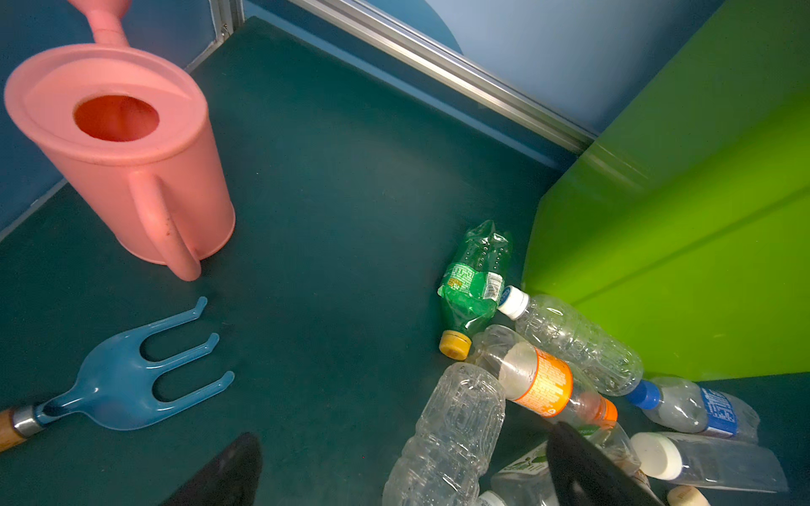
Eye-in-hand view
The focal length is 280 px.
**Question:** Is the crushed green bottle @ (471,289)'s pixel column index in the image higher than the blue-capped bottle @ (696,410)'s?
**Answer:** No

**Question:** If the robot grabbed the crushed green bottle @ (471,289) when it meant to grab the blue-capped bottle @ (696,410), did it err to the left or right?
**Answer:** Left

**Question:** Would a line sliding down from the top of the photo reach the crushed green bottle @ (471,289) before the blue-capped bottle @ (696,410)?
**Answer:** Yes

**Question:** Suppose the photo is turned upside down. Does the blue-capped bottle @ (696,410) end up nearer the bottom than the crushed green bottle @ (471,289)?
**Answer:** No

